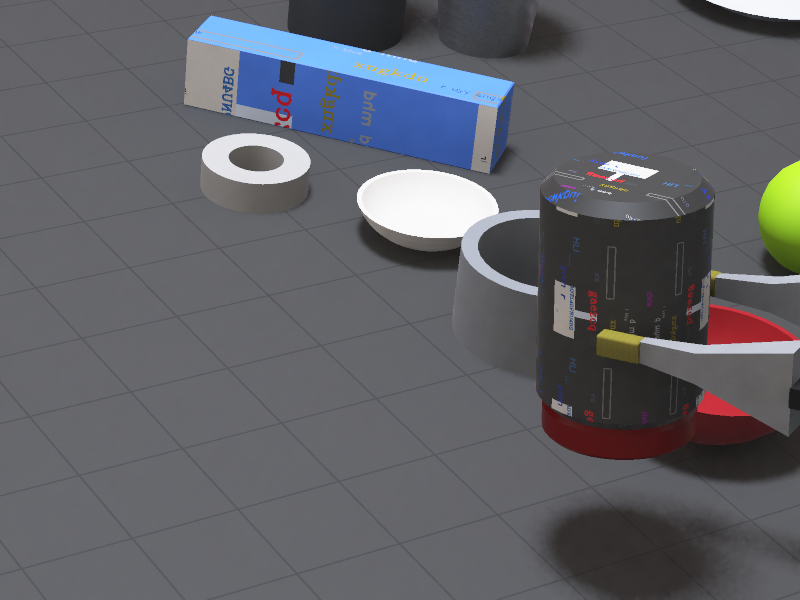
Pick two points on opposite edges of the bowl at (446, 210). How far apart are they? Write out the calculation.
Physical size ~ 7.8 cm
Opposite edges: (361, 210), (498, 210)
Apparent size = 498 - 361 = 137 px
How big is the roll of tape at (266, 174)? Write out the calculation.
Physical size ~ 6.1 cm
Opposite edges: (201, 168), (308, 178)
Apparent size = sqrt((308 - 201)**2 + (178 - 168)**2) = 107 px
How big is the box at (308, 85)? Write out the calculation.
Physical size ~ 19.8 cm
Opposite edges: (187, 58), (507, 129)
Apparent size = sqrt((507 - 187)**2 + (129 - 58)**2) = 328 px
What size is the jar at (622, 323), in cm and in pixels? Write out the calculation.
Physical size ~ 13.8 cm
Opposite edges: (617, 459), (629, 152)
Apparent size = sqrt((629 - 617)**2 + (459 - 152)**2) = 307 px
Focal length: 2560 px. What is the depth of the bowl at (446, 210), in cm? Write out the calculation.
Depth = focal length * physical size / apparent size = 2560 * 7.8 / 137 = 145.8 cm
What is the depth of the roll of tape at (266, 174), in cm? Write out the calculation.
Depth = focal length * physical size / apparent size = 2560 * 6.1 / 107 = 145.9 cm
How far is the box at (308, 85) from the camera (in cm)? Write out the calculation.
Depth = focal length * physical size / apparent size = 2560 * 19.8 / 328 = 154.5 cm
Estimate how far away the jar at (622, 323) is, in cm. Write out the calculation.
Depth = focal length * physical size / apparent size = 2560 * 13.8 / 307 = 115.1 cm
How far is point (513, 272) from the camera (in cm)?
139.2
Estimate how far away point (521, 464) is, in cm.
125.8
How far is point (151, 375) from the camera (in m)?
1.295
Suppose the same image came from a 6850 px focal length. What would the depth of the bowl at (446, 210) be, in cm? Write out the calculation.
Depth = focal length * physical size / apparent size = 6850 * 7.8 / 137 = 390.0 cm
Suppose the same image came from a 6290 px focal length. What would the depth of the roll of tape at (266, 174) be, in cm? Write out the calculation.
Depth = focal length * physical size / apparent size = 6290 * 6.1 / 107 = 358.6 cm
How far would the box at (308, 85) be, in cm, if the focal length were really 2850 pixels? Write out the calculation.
Depth = focal length * physical size / apparent size = 2850 * 19.8 / 328 = 172.0 cm
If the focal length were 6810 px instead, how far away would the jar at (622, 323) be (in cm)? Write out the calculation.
Depth = focal length * physical size / apparent size = 6810 * 13.8 / 307 = 306.1 cm
